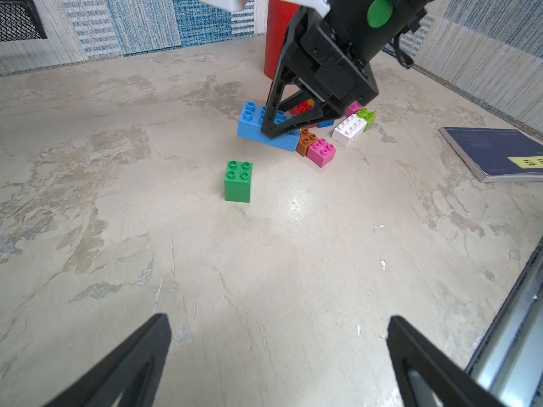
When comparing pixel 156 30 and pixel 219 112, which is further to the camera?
pixel 156 30

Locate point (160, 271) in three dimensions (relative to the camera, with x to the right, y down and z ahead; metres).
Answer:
(-0.113, 0.065, 0.241)

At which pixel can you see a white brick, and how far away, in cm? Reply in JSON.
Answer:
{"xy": [350, 130], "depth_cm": 37.4}

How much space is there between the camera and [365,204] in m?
0.313

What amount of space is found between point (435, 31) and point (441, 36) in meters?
0.020

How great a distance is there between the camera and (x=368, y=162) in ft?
1.189

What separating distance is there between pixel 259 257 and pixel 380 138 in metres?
0.306

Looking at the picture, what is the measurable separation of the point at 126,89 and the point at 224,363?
0.447 metres

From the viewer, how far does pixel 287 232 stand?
0.909 ft

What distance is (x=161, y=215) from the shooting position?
0.912 feet

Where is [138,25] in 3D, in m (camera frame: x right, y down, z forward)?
(-0.279, -0.351, 0.484)

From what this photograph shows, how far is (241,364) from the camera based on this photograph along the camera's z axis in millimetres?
202

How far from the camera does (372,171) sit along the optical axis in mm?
351

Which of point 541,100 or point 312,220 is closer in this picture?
point 312,220

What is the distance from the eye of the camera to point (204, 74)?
0.470 metres

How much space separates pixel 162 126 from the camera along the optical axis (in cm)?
36.8

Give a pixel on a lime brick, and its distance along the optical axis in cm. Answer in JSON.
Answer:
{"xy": [367, 118], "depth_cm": 39.4}

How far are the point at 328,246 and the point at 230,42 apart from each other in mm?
546

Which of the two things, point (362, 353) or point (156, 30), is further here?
point (156, 30)

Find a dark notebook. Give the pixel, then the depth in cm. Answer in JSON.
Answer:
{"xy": [505, 155], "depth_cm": 38.5}
